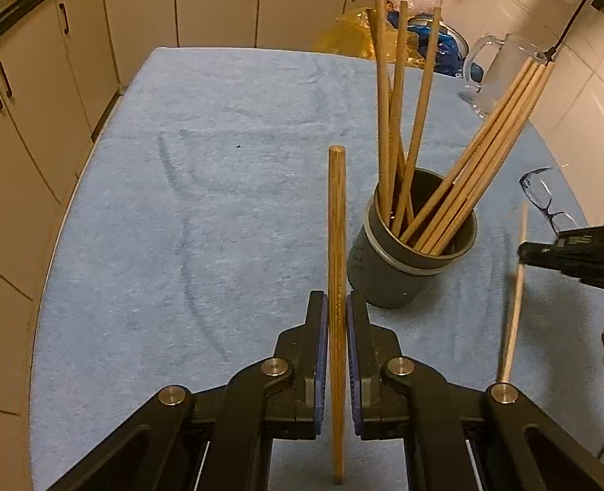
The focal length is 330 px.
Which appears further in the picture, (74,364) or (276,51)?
(276,51)

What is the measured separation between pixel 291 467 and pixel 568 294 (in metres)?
0.361

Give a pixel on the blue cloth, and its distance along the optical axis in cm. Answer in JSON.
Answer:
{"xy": [204, 180], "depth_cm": 33.0}

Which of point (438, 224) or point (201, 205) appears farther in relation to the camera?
point (201, 205)

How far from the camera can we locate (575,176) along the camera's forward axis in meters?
0.509

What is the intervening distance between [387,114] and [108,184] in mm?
289

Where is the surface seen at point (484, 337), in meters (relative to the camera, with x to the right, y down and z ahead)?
(0.171, 0.092, 0.276)

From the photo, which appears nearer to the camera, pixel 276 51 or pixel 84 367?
pixel 84 367

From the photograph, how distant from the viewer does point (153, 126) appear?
1.181ft

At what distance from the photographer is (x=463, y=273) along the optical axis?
31.0 cm

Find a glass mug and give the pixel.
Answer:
(496, 77)

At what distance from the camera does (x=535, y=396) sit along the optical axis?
0.801 feet

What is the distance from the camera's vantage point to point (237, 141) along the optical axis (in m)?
0.362

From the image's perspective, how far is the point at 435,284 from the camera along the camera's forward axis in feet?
0.984

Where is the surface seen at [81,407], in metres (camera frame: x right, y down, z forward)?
(-0.180, 0.134, 0.202)

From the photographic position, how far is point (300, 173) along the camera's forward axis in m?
0.349

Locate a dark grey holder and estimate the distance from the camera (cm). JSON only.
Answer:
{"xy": [412, 255], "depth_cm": 21.1}

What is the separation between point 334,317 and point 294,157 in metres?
0.272

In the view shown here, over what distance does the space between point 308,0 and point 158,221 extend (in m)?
1.259

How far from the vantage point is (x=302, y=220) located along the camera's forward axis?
1.049 feet
